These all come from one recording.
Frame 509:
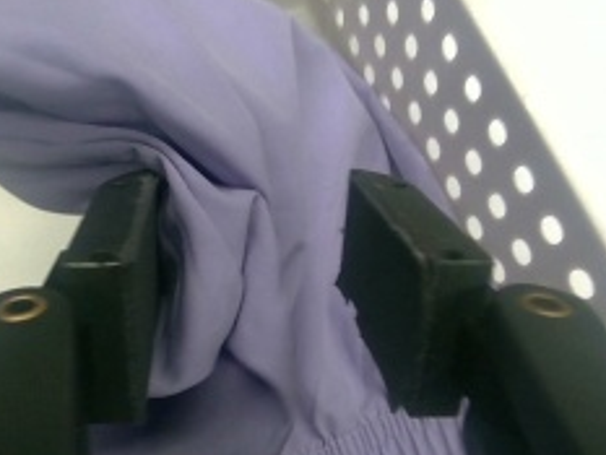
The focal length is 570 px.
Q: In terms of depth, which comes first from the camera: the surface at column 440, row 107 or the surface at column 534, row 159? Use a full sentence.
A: Of the surface at column 534, row 159 and the surface at column 440, row 107, the one nearer the lens is the surface at column 534, row 159.
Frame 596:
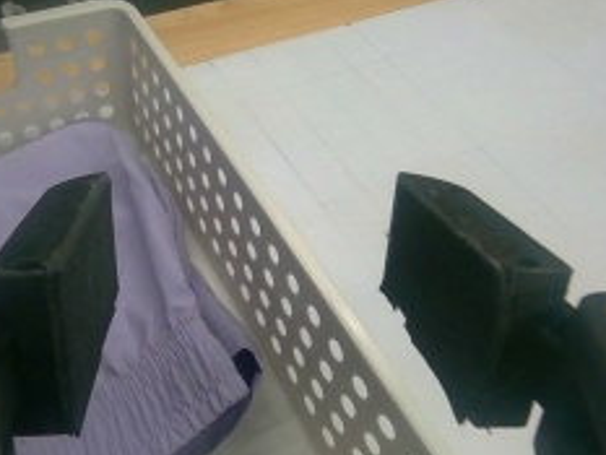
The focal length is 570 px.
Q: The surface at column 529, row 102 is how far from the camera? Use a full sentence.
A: Seen from the camera, the surface at column 529, row 102 lies at a depth of 423 mm.
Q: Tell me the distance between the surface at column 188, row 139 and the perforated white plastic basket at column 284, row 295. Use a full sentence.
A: As the crow flies, the surface at column 188, row 139 to the perforated white plastic basket at column 284, row 295 is 93 mm.
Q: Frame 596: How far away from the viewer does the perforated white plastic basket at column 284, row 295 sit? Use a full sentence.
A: The distance between the lens and the perforated white plastic basket at column 284, row 295 is 219 mm.
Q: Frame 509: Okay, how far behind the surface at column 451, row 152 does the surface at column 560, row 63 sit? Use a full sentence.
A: The surface at column 560, row 63 is farther from the camera than the surface at column 451, row 152 by 78 mm.
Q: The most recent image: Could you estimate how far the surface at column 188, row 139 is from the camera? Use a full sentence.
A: The camera sees the surface at column 188, row 139 at a depth of 262 mm.
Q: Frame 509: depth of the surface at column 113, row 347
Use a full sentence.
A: The surface at column 113, row 347 sits 78 mm from the camera.
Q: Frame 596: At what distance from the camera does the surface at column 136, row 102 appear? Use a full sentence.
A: The picture puts the surface at column 136, row 102 at a depth of 316 mm.
